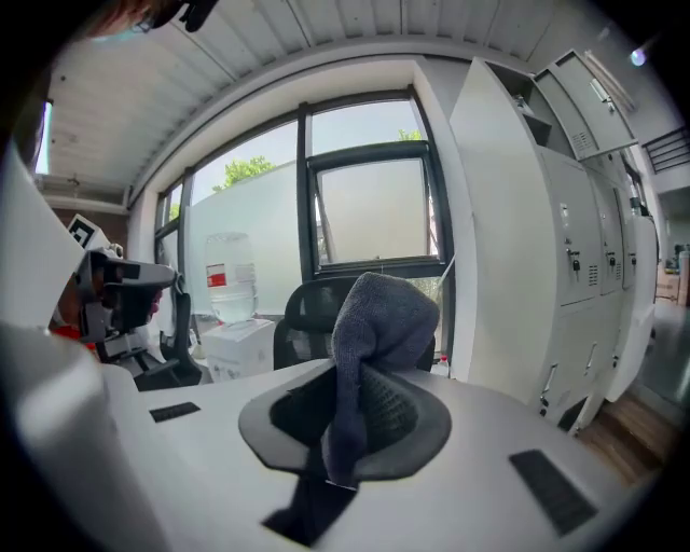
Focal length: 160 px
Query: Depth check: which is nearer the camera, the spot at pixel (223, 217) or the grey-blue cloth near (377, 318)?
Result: The grey-blue cloth near (377, 318).
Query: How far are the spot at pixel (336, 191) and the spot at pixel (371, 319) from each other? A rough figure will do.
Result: 53 inches.
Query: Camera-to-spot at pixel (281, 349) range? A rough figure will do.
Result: 23 inches.
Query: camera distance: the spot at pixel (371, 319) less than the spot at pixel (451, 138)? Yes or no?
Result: Yes.
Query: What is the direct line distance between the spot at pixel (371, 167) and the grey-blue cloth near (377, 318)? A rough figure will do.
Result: 54 inches.
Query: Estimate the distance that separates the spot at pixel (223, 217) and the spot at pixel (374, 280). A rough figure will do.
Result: 75 inches.
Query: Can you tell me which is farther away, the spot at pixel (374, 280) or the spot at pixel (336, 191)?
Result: The spot at pixel (336, 191).
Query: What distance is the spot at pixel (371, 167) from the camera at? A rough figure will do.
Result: 45 inches.
